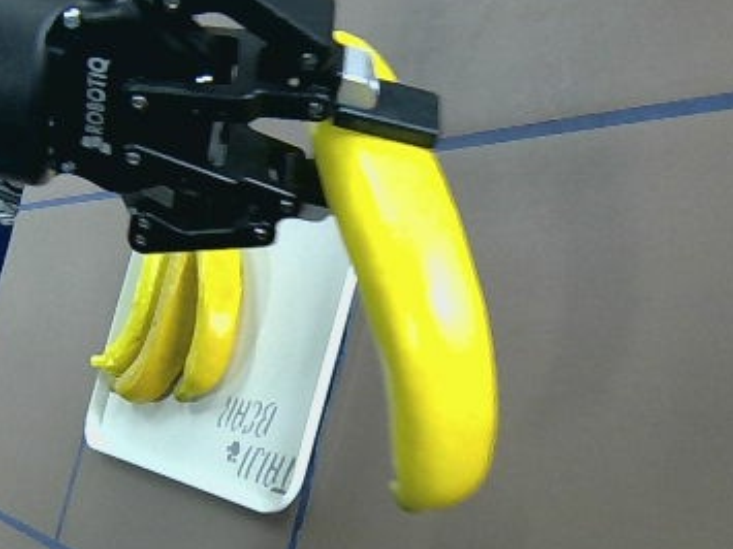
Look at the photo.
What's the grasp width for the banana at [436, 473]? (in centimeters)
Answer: 4.2
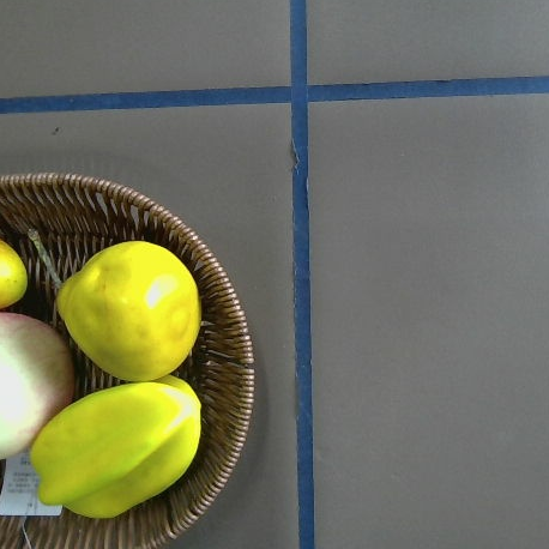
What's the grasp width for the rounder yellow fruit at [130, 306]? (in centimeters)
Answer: 6.7
